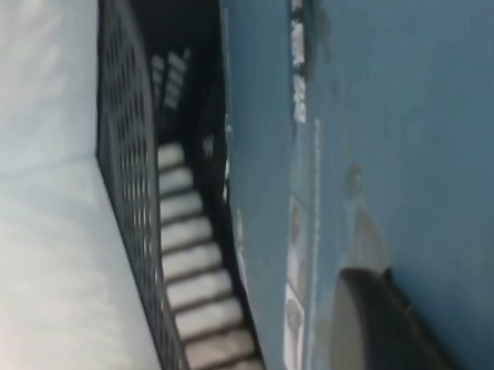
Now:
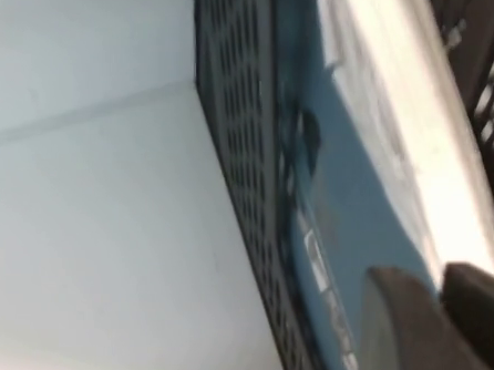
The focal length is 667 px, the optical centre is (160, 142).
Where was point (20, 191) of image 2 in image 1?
out of view
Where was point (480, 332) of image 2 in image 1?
on the gripper
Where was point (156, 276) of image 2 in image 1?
[46, 312]
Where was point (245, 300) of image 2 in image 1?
[123, 332]
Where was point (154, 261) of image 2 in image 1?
[45, 300]
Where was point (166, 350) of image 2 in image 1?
out of view
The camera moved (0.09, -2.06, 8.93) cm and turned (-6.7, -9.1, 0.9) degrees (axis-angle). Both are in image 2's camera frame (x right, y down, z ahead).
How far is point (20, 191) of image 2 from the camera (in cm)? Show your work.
Match in image 1: out of view, so can't triangulate
Depth by eye ≈ 49.0 cm
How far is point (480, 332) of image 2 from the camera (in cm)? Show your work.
Match in image 1: it moves with the camera, so can't triangulate
Depth by eye ≈ 9.7 cm
